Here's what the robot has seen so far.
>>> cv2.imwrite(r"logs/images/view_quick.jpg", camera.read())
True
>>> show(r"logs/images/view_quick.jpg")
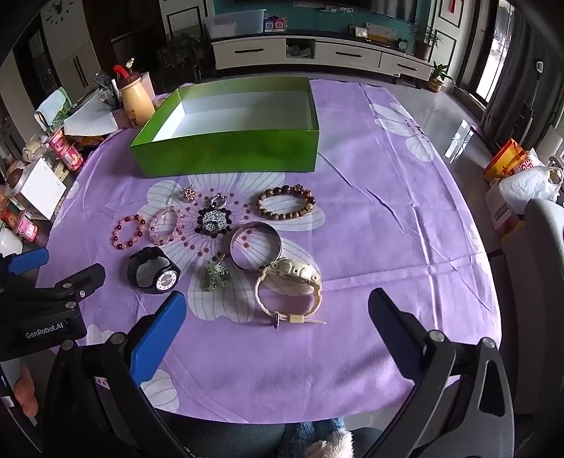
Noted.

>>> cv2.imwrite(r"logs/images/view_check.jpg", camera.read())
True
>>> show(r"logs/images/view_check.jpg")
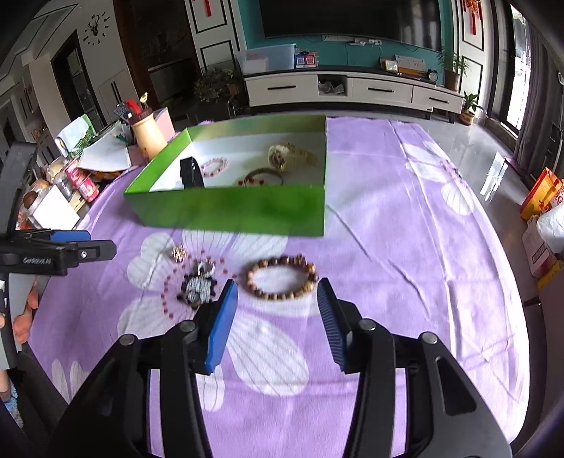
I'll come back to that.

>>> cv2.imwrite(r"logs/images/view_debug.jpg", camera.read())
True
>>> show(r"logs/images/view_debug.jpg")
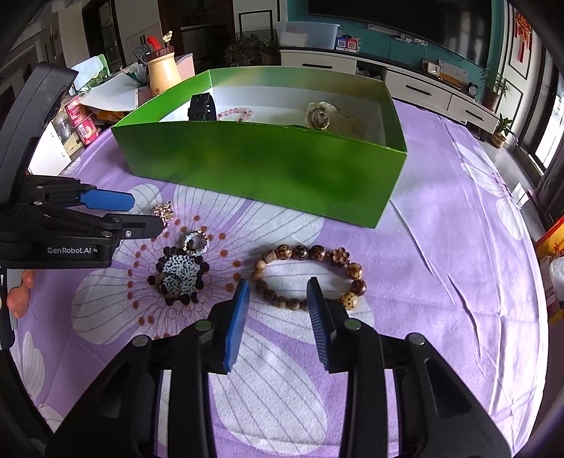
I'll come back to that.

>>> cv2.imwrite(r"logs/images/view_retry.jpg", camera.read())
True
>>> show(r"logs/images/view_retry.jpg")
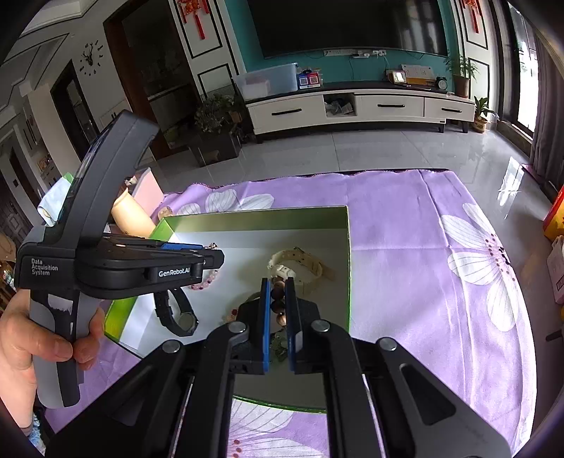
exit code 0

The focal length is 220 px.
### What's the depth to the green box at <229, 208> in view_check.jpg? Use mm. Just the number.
236

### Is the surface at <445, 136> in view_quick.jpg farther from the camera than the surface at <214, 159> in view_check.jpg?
yes

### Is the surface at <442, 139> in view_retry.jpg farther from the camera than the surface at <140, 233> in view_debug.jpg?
yes

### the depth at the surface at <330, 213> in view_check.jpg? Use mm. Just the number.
273

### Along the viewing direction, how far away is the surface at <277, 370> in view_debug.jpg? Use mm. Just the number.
107

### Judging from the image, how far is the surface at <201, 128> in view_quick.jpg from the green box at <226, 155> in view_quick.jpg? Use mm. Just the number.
161

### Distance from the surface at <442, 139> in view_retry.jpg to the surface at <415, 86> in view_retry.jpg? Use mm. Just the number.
496

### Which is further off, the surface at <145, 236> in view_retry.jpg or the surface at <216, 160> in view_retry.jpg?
surface at <216, 160> in view_retry.jpg

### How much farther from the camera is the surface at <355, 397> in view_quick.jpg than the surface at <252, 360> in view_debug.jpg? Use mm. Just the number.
46

